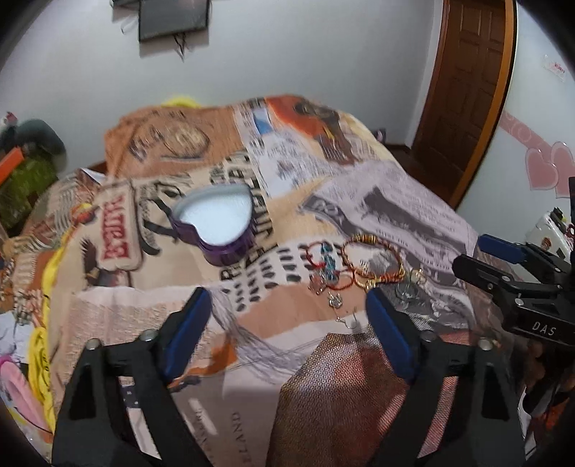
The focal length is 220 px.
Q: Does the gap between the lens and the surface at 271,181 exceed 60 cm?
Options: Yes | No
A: No
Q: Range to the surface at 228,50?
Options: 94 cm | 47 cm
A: 94 cm
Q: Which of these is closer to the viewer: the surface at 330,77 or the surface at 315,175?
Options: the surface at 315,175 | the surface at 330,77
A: the surface at 315,175
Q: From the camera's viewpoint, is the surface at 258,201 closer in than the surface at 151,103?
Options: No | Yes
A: Yes
